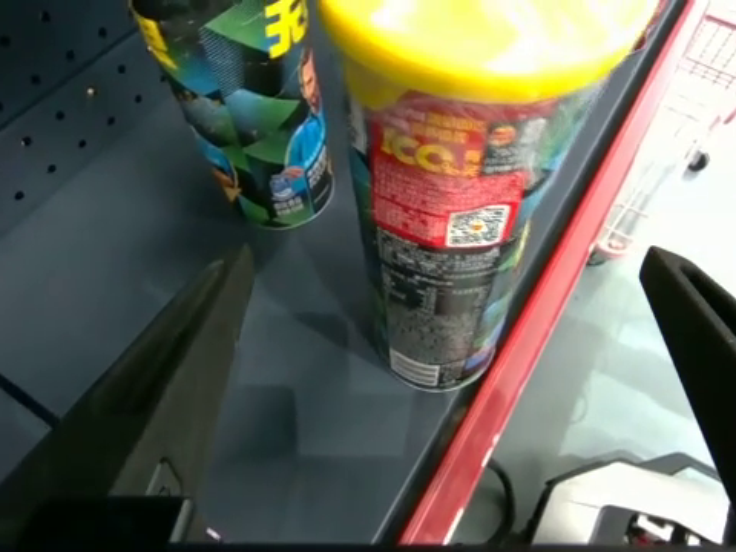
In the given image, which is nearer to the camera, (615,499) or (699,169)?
(615,499)

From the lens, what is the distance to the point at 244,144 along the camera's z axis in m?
0.255

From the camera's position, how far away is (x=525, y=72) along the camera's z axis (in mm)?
87

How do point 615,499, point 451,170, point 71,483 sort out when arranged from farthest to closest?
point 615,499 > point 451,170 > point 71,483

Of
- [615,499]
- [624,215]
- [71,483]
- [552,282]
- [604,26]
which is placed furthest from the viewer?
[624,215]

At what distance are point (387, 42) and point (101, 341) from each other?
26.5 cm

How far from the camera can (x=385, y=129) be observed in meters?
0.110

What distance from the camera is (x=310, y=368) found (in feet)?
0.909

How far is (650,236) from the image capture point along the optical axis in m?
1.415

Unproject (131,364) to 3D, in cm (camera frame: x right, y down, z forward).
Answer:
(-3.9, 1.5, 8.6)

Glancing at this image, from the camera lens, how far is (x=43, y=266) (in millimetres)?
321

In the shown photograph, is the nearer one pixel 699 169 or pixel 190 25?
pixel 190 25

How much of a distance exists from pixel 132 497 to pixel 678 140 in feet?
5.554

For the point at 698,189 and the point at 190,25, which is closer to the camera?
the point at 190,25

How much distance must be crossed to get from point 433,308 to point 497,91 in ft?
0.308

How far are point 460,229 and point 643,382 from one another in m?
1.322

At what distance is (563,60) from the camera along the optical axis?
87 millimetres

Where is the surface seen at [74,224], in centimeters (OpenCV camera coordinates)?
(-18.6, -3.2, 33.5)

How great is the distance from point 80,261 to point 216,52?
17.8cm

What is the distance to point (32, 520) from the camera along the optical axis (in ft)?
0.206

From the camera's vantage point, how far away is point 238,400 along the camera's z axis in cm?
27.2

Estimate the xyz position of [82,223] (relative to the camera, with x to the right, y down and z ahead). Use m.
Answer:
(-0.181, -0.033, 0.336)

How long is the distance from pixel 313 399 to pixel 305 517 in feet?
0.188
